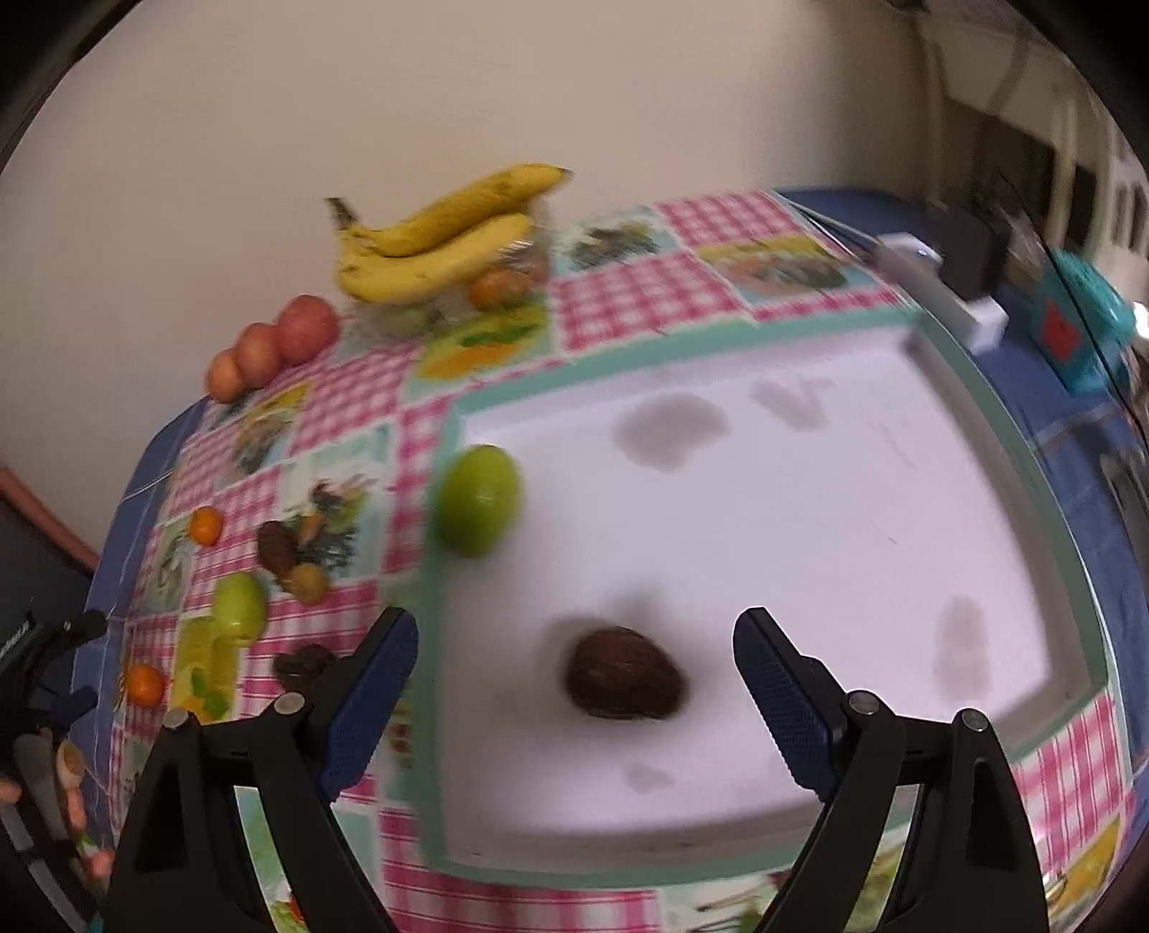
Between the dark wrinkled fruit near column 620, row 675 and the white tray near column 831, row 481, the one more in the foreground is the dark wrinkled fruit.
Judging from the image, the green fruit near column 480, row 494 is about 0.05 metres long.
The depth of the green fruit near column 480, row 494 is 0.19 metres.
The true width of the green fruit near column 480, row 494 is 0.04 metres.
